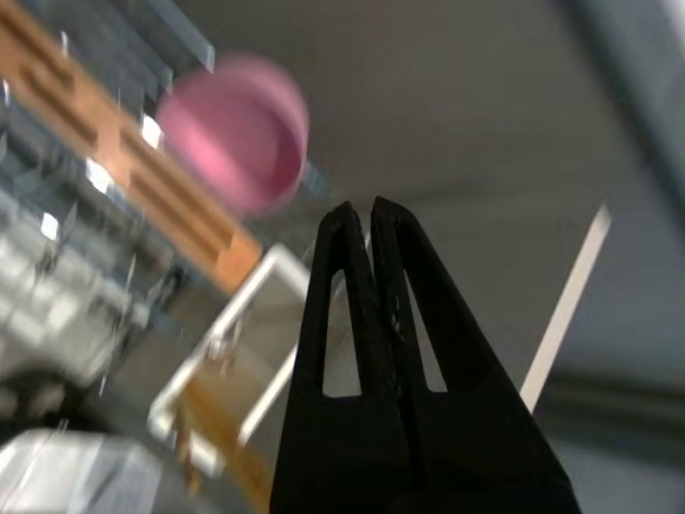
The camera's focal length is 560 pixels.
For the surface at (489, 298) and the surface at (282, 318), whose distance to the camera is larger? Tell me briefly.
That's the surface at (282, 318).

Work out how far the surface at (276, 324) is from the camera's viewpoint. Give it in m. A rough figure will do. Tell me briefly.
About 0.49 m from the camera.

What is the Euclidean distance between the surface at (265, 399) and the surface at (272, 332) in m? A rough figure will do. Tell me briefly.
It comes to 0.06 m.

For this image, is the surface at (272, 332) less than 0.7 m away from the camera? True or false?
True

